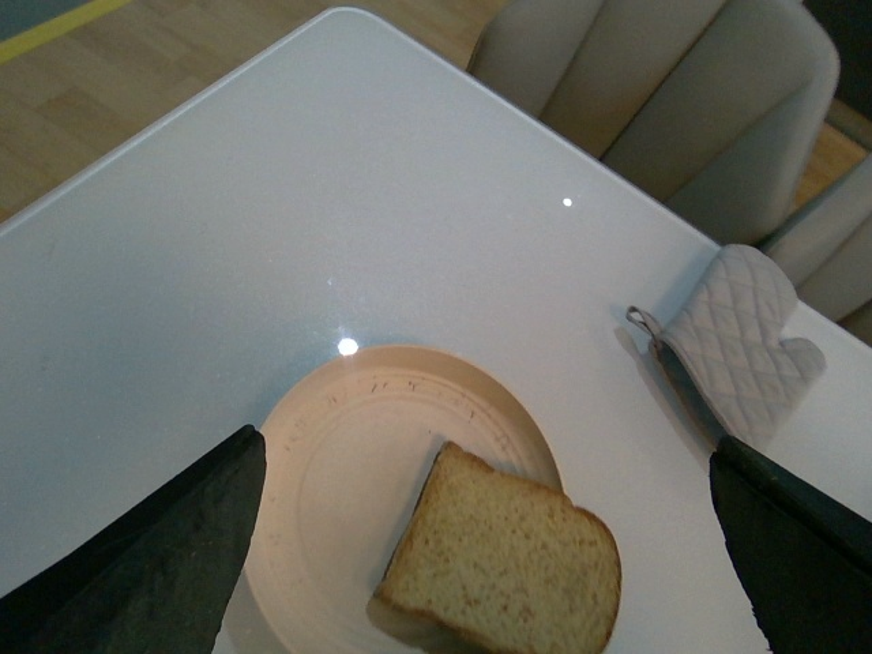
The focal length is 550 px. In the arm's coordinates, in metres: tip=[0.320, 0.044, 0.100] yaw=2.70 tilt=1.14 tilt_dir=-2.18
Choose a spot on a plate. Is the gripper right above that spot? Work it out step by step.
Plate: pixel (348, 448)
Where the gripper would land: (280, 607)
Offset right in the image ≈ 0.031 m
Offset up in the image ≈ 0.101 m
Image right, in the arm's axes = (cos(yaw), sin(yaw)) = (cos(2.70), sin(2.70)) = (-0.904, 0.427)
Image up, in the arm's axes = (-sin(yaw), cos(yaw)) = (-0.427, -0.904)
Move = offset right × image right + offset up × image up = 0.031 × (-0.904, 0.427) + 0.101 × (-0.427, -0.904) = (-0.071, -0.078) m
Target = tip + move = (0.320, 0.044) + (-0.071, -0.078) = (0.249, -0.034) m
Length of the move = √((-0.071)² + (-0.078)²) = 0.105 m
Lined up (within 0.02 m)? 0.105 ≥ 0.02, so no
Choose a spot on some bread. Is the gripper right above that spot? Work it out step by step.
Bread: pixel (503, 560)
Where the gripper would land: (280, 607)
Offset right in the image ≈ 0.128 m
Offset up in the image ≈ 0.032 m
Image right, in the arm's axes = (cos(yaw), sin(yaw)) = (cos(2.70), sin(2.70)) = (-0.904, 0.427)
Image up, in the arm's axes = (-sin(yaw), cos(yaw)) = (-0.427, -0.904)
Move = offset right × image right + offset up × image up = 0.128 × (-0.904, 0.427) + 0.032 × (-0.427, -0.904) = (-0.129, 0.026) m
Target = tip + move = (0.320, 0.044) + (-0.129, 0.026) = (0.191, 0.070) m
Length of the move = √((-0.129)² + 0.026²) = 0.132 m
Lined up (within 0.02 m)? 0.132 ≥ 0.02, so no
